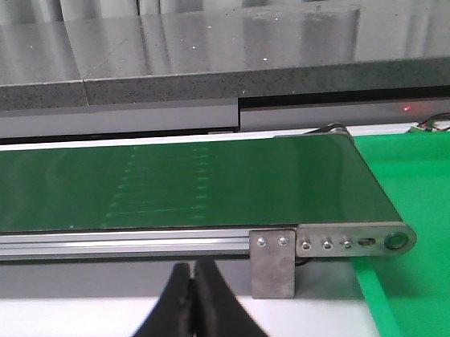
In the comparison of the metal bracket at (272, 246) and the green plastic tray at (406, 288), the gripper's nearest is the metal bracket.
